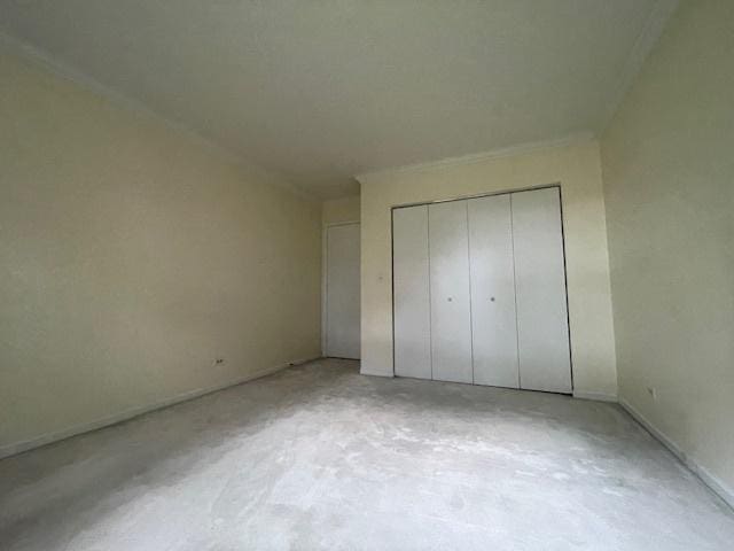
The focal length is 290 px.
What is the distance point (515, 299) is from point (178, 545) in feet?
11.0

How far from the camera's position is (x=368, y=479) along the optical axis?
1.58m

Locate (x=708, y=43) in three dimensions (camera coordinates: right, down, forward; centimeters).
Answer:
(174, -119, 146)

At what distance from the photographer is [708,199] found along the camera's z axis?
1481 mm

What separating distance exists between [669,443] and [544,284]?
1660mm

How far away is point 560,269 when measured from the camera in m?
3.13

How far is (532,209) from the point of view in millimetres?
3299

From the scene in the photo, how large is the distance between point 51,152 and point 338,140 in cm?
235

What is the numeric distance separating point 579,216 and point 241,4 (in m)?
3.47

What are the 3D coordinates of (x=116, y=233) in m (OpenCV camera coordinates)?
(-2.11, -0.35, 2.40)

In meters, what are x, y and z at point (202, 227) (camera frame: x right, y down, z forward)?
(-1.81, -0.52, 3.13)

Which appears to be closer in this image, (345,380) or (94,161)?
(94,161)

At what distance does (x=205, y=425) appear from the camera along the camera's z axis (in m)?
2.27

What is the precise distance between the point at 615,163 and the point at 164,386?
470 cm

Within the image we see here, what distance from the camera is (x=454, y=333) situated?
11.7 feet

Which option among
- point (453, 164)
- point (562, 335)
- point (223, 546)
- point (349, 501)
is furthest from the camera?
point (453, 164)

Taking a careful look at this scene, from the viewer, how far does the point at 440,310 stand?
3641mm

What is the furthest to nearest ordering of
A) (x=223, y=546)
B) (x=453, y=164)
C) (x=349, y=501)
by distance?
(x=453, y=164)
(x=349, y=501)
(x=223, y=546)

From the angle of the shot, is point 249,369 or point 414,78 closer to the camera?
point 414,78

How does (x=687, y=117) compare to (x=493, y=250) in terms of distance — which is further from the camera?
(x=493, y=250)

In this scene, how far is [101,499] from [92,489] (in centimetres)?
15

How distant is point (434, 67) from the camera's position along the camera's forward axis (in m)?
2.17

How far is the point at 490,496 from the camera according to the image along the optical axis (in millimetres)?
1448
